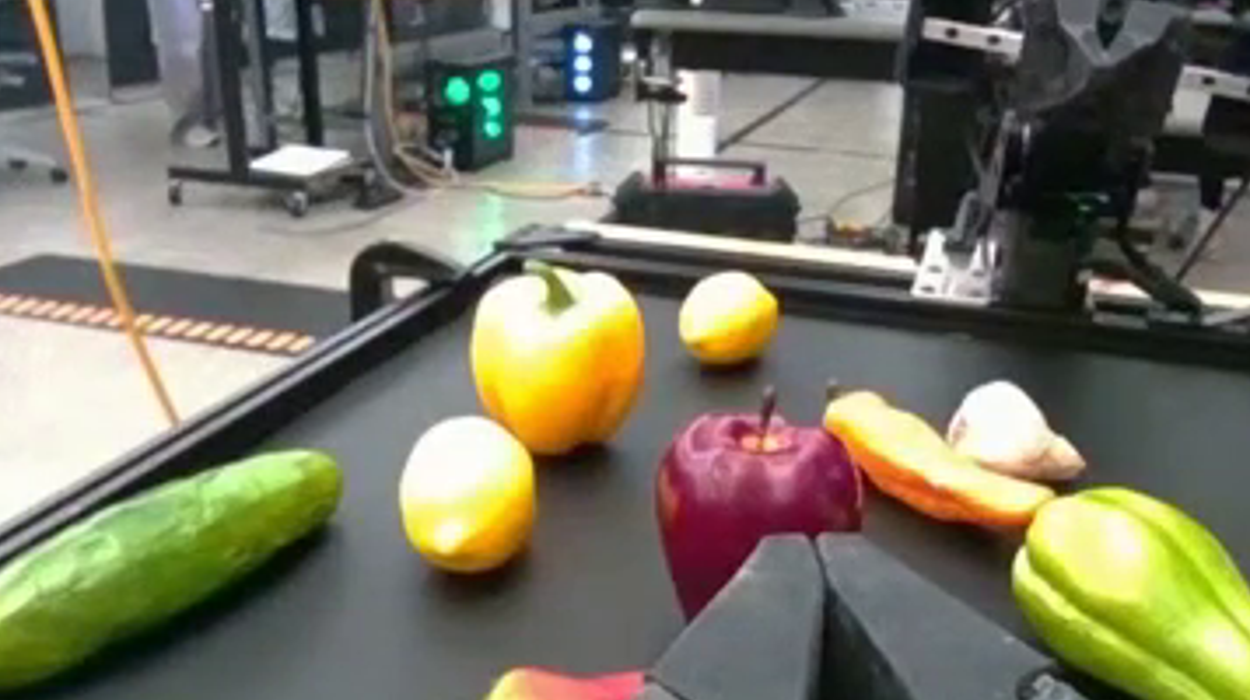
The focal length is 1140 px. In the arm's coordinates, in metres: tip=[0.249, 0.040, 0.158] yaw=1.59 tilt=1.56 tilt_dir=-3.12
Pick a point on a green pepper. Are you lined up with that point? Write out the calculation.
Green pepper: pixel (1139, 607)
Going straight down, the gripper lands: below the picture
Gap right in the picture ≈ 0.133 m
Gap up in the picture ≈ 0.224 m
Picture right, in the arm's axes = (cos(yaw), sin(yaw)) = (cos(1.59), sin(1.59)) = (-0.019, 1.000)
Picture up, in the arm's axes = (-sin(yaw), cos(yaw)) = (-1.000, -0.019)
Move = gap right × picture right + gap up × picture up = 0.133 × (-0.019, 1.000) + 0.224 × (-1.000, -0.019) = (-0.227, 0.129) m
Goal = tip + move = (0.249, 0.040) + (-0.227, 0.129) = (0.022, 0.169) m
Length of the move = √((-0.227)² + 0.129²) = 0.261 m
Lined up (within 0.02 m)? 0.261 ≥ 0.02, so no
